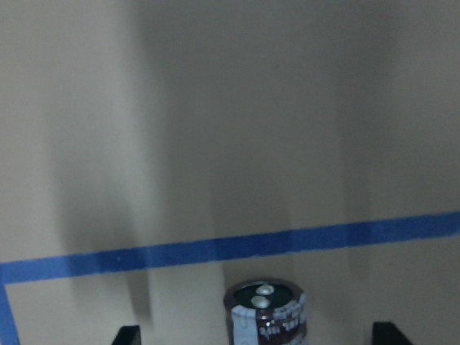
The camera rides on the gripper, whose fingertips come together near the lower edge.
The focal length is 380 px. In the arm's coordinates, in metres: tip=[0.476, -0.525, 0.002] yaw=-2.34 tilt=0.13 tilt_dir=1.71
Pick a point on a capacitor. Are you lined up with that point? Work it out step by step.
Capacitor: pixel (269, 339)
Spot straight below the gripper: (253, 332)
Gap right in the image ~ 0.007 m
Gap up in the image ~ 0.000 m
Image right, in the arm's axes = (cos(yaw), sin(yaw)) = (cos(-2.34), sin(-2.34)) = (-0.696, -0.718)
Image up, in the arm's axes = (-sin(yaw), cos(yaw)) = (0.718, -0.696)
Move = gap right * image right + gap up * image up = 0.007 * (-0.696, -0.718) + 0.000 * (0.718, -0.696) = (-0.005, -0.005) m
Goal = tip + move = (0.476, -0.525) + (-0.005, -0.005) = (0.471, -0.530) m
Length of the move = sqrt((-0.005)**2 + (-0.005)**2) = 0.007 m
Lined up (within 0.02 m)? 0.007 < 0.02, so yes
